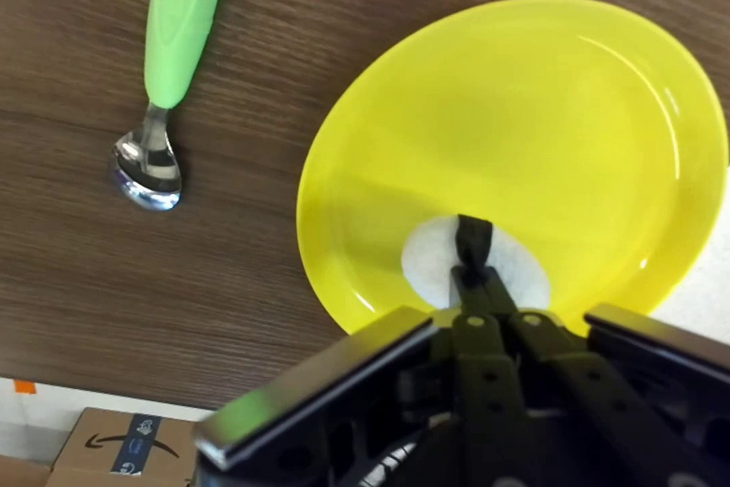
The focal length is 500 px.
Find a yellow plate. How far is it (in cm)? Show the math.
Location: (531, 120)
Endpoints: (305, 165), (726, 167)
Apparent span = sqrt((726 - 305)^2 + (167 - 165)^2) = 421 px
True span: about 17.4 cm
Depth = focal length * true span / apparent span = 500 * 17.4 / 421 = 20.7 cm
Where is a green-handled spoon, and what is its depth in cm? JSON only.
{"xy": [143, 166], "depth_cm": 20.7}
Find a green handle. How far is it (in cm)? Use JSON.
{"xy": [170, 82], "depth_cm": 18.1}
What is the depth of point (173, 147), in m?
0.210
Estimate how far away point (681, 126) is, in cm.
20.7
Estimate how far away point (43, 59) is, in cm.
19.1
